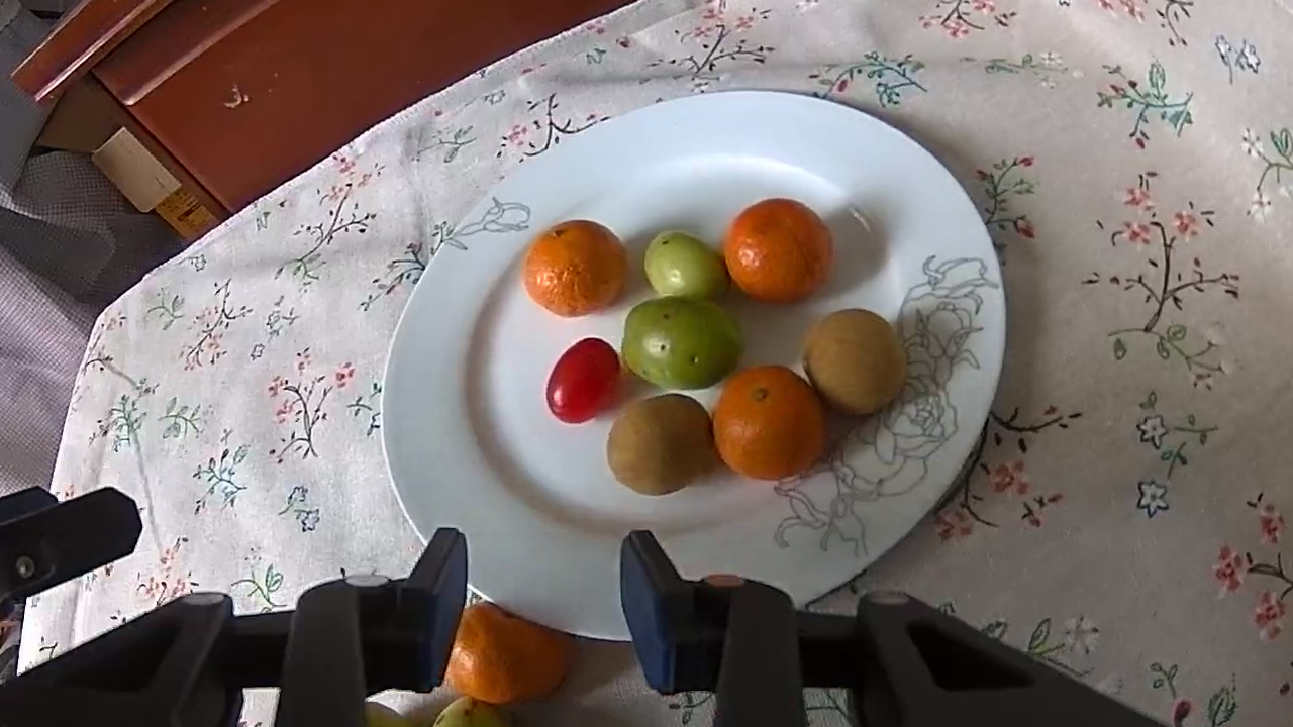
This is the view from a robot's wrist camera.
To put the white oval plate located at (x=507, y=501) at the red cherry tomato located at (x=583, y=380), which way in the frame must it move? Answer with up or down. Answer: up
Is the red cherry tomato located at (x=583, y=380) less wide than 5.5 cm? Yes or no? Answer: yes
